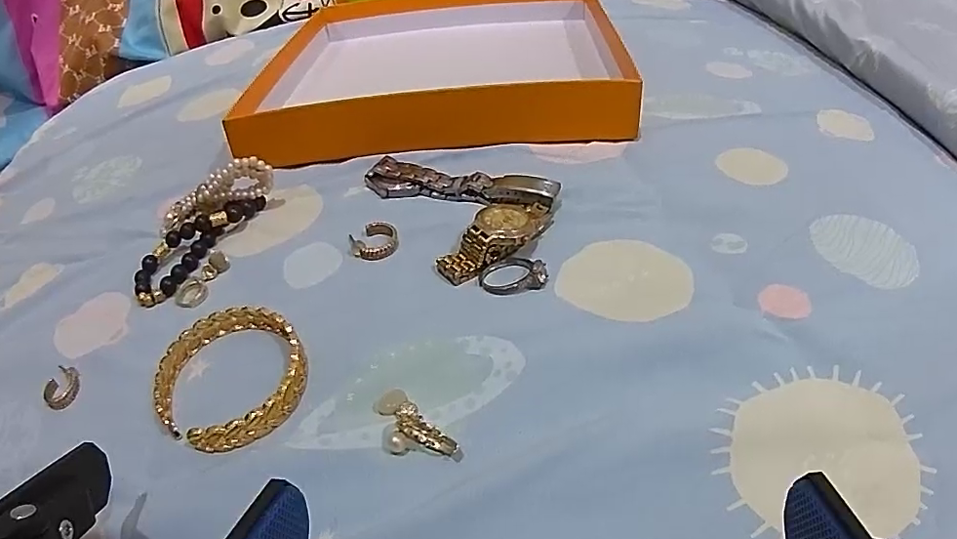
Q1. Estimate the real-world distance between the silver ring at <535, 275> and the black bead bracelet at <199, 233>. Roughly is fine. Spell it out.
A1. Sixteen centimetres

